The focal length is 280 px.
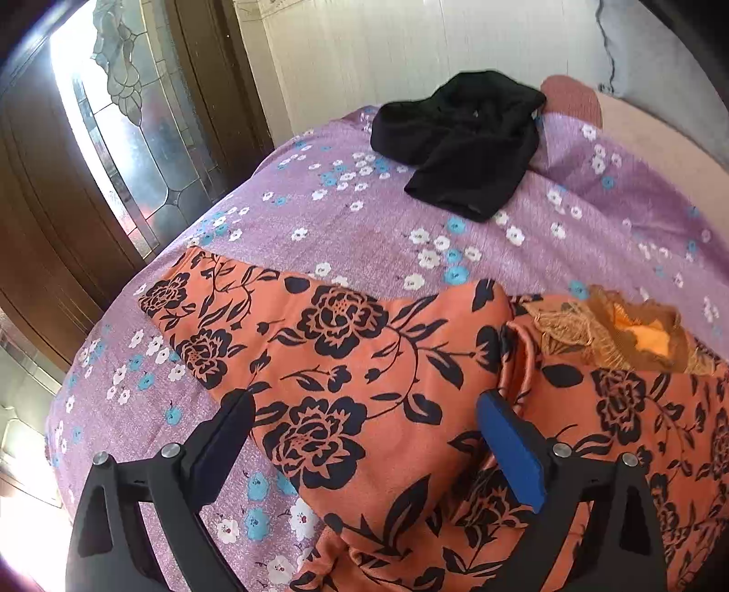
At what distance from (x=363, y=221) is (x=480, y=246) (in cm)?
13.5

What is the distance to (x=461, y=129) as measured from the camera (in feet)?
0.982

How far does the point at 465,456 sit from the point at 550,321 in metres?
0.131

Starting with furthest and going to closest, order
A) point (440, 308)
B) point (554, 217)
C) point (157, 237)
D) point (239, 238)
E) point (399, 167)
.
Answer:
point (157, 237) → point (399, 167) → point (239, 238) → point (554, 217) → point (440, 308)

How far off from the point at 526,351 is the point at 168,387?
28.2 centimetres

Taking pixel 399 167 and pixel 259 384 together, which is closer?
pixel 259 384

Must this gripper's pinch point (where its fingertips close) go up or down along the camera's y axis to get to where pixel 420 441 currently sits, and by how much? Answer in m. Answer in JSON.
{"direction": "down", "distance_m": 0.021}

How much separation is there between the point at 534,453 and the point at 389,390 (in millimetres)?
95

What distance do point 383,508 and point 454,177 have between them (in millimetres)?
347

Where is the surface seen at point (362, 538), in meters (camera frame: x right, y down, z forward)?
(0.000, 0.085, 0.080)

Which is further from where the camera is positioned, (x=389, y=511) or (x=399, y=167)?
(x=399, y=167)

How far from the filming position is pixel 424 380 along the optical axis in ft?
0.447

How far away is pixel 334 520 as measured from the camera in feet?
0.285

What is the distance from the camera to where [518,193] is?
0.995 feet

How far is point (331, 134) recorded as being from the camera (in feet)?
1.620

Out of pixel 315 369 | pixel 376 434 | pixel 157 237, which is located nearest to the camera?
pixel 376 434

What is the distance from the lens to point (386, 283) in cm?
25.0

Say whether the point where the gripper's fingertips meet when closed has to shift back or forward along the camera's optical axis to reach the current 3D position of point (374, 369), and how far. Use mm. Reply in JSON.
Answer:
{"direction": "forward", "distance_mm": 46}

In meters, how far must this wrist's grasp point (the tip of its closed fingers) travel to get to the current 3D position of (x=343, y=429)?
0.030

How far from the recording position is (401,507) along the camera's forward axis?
8.8cm

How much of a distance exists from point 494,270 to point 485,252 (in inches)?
1.06

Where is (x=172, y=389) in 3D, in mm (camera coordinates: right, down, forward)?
(-172, 69, 203)

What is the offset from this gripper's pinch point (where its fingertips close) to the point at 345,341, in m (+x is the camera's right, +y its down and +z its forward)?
(-0.013, -0.014, 0.078)

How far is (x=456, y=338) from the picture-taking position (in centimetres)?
14.9

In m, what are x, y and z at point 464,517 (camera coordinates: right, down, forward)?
(0.055, 0.111, 0.115)

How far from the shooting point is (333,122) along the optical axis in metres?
0.534

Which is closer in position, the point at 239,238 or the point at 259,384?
the point at 259,384
